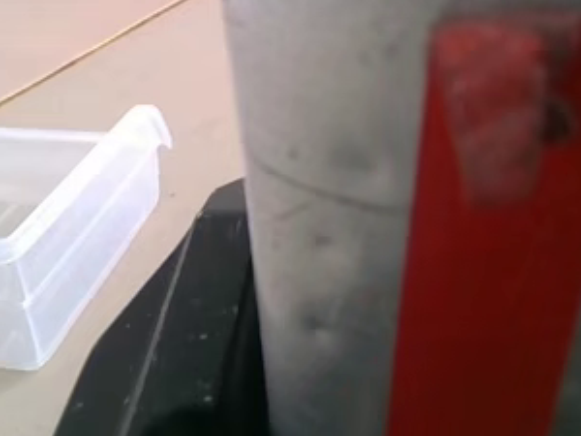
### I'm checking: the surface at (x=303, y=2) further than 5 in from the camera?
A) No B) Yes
A)

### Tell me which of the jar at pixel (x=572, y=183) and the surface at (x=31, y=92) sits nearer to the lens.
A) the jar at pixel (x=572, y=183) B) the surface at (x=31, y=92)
A)

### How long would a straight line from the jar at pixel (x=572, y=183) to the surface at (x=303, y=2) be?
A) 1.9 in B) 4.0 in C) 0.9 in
C)

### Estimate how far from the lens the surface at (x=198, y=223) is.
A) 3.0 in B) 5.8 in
A)

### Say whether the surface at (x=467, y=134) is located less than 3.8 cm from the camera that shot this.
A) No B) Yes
A)

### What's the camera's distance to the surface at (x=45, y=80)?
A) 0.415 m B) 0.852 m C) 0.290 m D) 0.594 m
A)

